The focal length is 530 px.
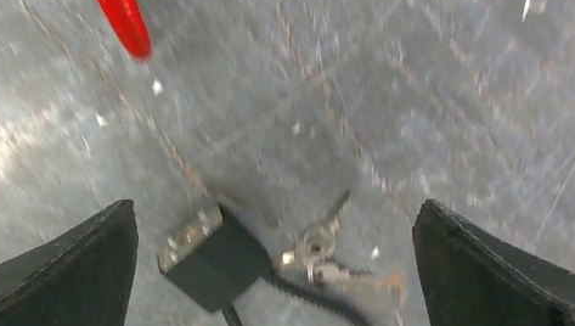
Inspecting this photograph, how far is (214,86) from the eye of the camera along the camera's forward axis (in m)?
0.199

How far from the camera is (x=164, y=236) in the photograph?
213 millimetres

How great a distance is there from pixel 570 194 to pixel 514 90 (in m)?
0.069

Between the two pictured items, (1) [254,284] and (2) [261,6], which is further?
(1) [254,284]

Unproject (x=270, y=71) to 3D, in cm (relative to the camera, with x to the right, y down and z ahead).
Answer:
(-0.7, -3.6, 20.3)

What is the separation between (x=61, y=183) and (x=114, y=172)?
0.064 feet

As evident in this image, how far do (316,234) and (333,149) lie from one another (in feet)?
0.126

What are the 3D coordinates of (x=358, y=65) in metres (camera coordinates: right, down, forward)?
(0.028, -0.040, 0.212)

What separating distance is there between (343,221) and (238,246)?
0.175 ft

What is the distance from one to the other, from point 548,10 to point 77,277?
0.218 m

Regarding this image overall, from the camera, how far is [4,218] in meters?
0.194

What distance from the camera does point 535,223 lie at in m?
0.264

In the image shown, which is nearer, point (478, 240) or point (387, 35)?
point (478, 240)

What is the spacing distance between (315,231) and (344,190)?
2.2cm

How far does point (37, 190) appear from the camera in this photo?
0.635 feet

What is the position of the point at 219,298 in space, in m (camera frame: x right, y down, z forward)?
(-0.027, 0.053, 0.208)

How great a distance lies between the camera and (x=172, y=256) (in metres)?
0.200

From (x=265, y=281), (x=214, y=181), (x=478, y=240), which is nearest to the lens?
(x=478, y=240)

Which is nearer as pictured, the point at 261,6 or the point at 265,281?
the point at 261,6

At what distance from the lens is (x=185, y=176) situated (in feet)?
0.680

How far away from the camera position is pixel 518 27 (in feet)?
0.742

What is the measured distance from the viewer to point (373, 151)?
22.6 centimetres

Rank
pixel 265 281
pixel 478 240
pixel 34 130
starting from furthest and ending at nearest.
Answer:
pixel 265 281, pixel 34 130, pixel 478 240
